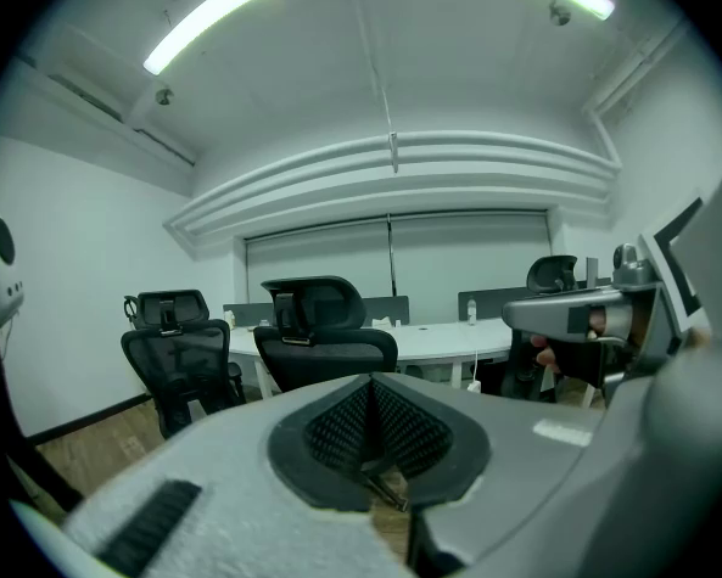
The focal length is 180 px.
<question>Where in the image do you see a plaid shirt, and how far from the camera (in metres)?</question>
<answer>no plaid shirt visible</answer>
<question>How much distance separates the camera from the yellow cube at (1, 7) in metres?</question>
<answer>no yellow cube in view</answer>
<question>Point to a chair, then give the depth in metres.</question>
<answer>(324, 331), 0.48m</answer>
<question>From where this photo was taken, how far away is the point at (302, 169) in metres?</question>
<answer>1.27</answer>
